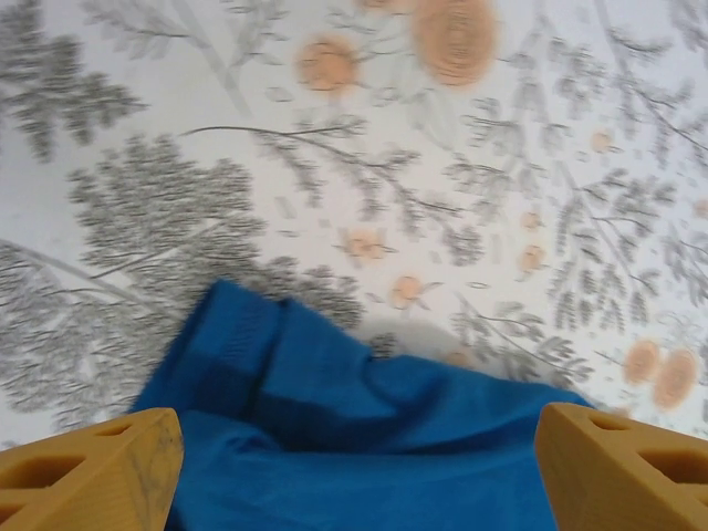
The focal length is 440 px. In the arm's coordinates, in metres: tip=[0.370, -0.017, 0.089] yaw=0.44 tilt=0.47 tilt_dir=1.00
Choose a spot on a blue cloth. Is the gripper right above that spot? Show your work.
Blue cloth: pixel (313, 436)
Going straight down, the gripper lands at: (282, 330)
Offset right in the image ≈ 0.008 m
Offset up in the image ≈ -0.040 m
Image right, in the arm's axes = (cos(yaw), sin(yaw)) = (cos(0.44), sin(0.44)) = (0.905, 0.426)
Image up, in the arm's axes = (-sin(yaw), cos(yaw)) = (-0.426, 0.905)
Move = offset right · image right + offset up · image up = 0.008 · (0.905, 0.426) + (-0.040) · (-0.426, 0.905) = (0.024, -0.033) m
Goal = tip + move = (0.370, -0.017) + (0.024, -0.033) = (0.394, -0.050) m
Distance to move = √(0.024² + (-0.033)²) = 0.041 m
Lined up (within 0.02 m)? 0.041 ≥ 0.02, so no
